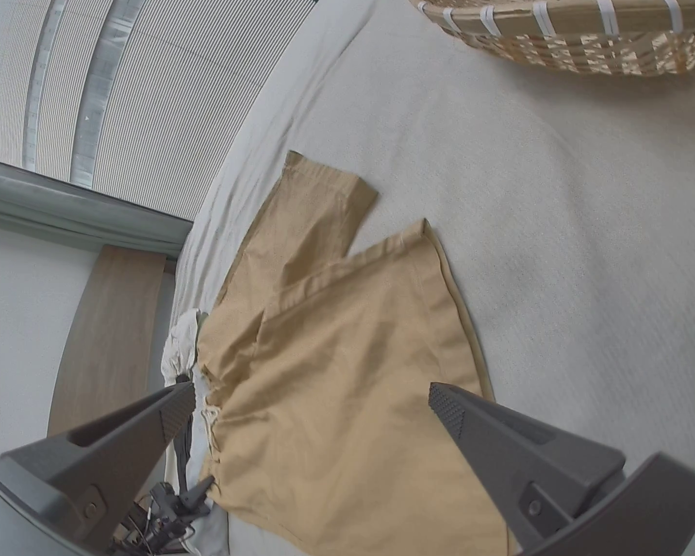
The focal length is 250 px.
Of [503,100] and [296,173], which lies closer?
[503,100]

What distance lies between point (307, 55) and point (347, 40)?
21.8 cm

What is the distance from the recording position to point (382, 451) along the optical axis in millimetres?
169

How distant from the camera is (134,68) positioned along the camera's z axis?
2.014 feet

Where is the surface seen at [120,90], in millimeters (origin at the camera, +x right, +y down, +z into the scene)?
(-973, -827, 643)

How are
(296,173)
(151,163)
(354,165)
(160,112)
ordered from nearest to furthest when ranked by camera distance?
(354,165) → (296,173) → (160,112) → (151,163)

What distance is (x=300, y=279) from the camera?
0.871 ft

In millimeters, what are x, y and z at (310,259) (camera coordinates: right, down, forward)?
(-38, -19, 256)

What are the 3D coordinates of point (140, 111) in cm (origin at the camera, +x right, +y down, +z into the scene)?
(-91.9, -75.5, 75.8)

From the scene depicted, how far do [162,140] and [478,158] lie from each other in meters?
1.35

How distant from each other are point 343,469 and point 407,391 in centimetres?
10.0

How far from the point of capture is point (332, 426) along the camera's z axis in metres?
0.21

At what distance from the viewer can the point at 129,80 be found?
638 mm

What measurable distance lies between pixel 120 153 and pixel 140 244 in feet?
1.70

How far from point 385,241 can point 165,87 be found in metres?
1.26

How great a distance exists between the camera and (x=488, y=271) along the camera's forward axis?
0.465 ft

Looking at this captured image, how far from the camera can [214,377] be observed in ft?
1.24

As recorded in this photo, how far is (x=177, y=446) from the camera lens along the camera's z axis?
0.49m

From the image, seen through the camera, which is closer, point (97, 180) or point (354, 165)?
point (354, 165)

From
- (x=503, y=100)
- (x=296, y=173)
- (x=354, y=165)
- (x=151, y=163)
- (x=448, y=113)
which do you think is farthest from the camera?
(x=151, y=163)

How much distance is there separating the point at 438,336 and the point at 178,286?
4.042 feet

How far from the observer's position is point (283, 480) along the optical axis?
244 millimetres

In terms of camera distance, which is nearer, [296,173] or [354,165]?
[354,165]
